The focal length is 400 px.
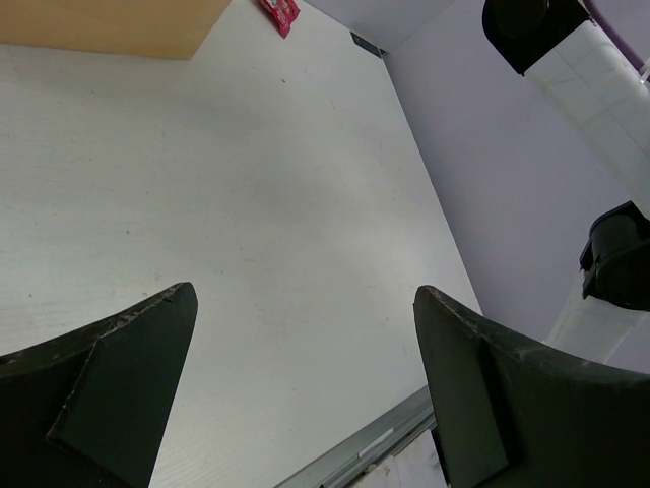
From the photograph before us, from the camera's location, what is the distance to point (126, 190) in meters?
0.351

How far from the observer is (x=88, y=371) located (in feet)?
0.268

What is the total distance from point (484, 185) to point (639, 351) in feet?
1.327

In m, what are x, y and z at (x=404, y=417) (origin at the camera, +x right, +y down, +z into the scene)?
(0.113, 0.219, 0.513)

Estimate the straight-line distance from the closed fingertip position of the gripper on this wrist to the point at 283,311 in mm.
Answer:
288

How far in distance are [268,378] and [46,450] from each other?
32.9 centimetres

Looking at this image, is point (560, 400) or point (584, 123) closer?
point (560, 400)

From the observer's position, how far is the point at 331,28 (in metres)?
0.770

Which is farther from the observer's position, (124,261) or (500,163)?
(500,163)

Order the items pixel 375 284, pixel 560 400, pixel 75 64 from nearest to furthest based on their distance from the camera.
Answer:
pixel 560 400 < pixel 75 64 < pixel 375 284

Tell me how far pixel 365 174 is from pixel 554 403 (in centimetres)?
61.9

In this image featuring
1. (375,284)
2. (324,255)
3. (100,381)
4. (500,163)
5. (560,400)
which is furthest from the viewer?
(500,163)

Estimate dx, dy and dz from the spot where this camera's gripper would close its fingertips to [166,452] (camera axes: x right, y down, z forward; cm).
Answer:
(-10.8, 13.7, 14.8)

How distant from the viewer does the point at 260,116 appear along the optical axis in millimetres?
520

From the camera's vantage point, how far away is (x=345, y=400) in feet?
1.470

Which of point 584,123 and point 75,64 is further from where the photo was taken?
point 75,64

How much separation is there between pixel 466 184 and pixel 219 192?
618mm

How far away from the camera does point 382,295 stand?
0.573m

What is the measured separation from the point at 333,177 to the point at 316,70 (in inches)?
8.35

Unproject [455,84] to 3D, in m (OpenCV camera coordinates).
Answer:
(0.302, -0.356, 0.867)

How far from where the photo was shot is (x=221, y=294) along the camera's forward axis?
1.256ft

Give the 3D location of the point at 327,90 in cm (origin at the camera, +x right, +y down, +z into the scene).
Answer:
(1.7, -26.5, 67.2)

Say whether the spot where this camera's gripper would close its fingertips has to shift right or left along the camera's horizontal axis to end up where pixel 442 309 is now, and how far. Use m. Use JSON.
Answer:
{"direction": "right", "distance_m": 0.042}

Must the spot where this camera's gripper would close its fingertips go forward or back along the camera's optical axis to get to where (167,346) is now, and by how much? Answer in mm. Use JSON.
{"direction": "back", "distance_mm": 27}

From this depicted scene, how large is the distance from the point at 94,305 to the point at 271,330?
17.0 cm

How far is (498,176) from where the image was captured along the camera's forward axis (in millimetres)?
822

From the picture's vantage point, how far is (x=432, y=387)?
0.411ft
